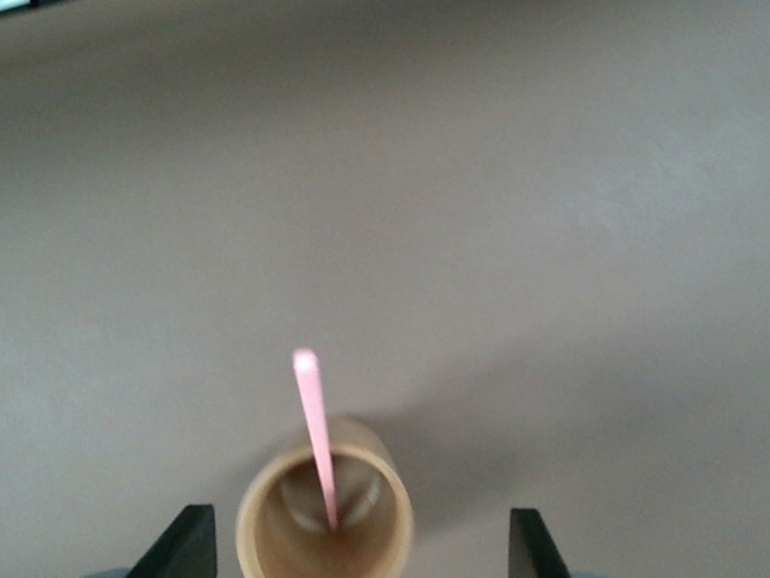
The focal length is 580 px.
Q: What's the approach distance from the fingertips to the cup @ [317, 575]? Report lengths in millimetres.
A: Around 135 millimetres forward.
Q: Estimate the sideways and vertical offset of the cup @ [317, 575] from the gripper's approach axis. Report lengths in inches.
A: Move 1.4 inches left and 3.7 inches down.
